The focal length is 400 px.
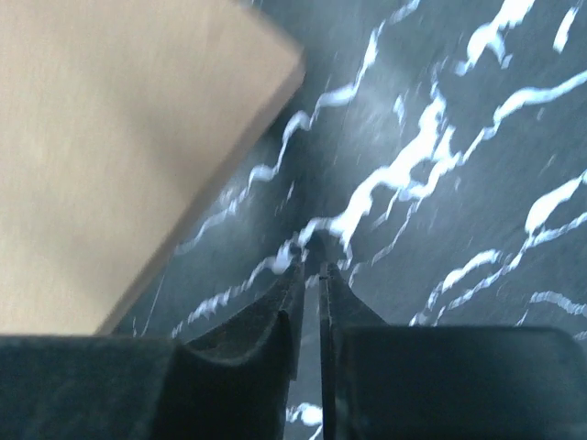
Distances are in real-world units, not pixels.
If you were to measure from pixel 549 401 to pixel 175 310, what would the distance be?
16.0cm

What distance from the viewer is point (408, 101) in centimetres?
14.0

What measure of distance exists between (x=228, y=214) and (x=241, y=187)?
12 mm

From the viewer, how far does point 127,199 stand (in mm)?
101

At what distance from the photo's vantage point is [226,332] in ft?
0.269

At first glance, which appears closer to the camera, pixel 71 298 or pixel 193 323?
pixel 71 298

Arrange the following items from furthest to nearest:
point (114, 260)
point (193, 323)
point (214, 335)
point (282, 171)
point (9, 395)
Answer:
point (193, 323), point (282, 171), point (114, 260), point (214, 335), point (9, 395)

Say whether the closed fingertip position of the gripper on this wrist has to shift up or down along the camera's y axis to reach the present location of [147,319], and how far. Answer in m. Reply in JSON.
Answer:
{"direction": "down", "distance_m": 0.023}

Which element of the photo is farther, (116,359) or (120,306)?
(120,306)

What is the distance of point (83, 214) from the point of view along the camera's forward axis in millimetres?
103

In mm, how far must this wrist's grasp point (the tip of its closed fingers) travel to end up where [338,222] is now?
23

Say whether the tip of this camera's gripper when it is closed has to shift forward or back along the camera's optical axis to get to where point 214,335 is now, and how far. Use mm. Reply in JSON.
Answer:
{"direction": "back", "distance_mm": 68}

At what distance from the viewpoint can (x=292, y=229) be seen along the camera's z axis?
0.516ft

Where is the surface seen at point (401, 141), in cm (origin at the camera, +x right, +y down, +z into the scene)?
(4.0, -2.9, 14.5)

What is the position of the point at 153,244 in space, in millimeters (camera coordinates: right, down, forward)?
(-35, 6, 105)

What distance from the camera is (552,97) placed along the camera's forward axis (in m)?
0.137

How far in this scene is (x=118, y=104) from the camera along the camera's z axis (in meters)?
0.094

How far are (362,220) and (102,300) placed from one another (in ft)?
0.303

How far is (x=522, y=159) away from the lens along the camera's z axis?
145mm

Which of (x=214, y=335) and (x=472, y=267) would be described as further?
(x=472, y=267)

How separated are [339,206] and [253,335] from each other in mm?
83

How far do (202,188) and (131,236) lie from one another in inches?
0.88

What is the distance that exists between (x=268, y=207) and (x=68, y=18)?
0.085 meters

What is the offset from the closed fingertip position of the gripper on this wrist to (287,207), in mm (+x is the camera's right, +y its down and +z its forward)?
(-8, -24, 6)

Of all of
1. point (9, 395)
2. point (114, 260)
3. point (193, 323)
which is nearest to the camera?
point (9, 395)

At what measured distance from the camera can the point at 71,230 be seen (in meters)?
0.104

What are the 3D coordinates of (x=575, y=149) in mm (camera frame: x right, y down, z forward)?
(108, -27, 143)
